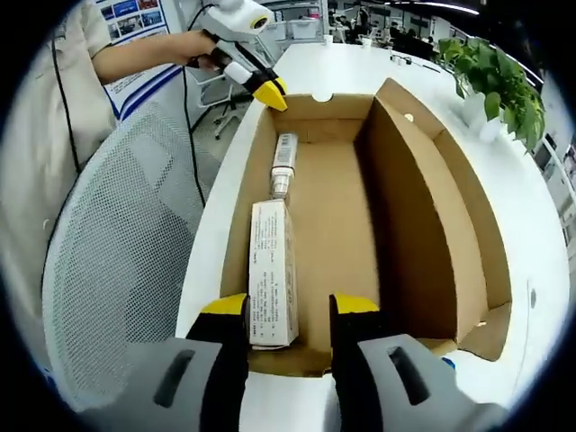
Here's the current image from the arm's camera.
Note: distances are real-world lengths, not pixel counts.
[INFO] point (224, 308) to point (197, 122) straight line: 233.4 cm
[INFO] point (147, 248) z-depth: 19.9 cm
[INFO] camera-to-point (431, 148) distance: 21.2 cm
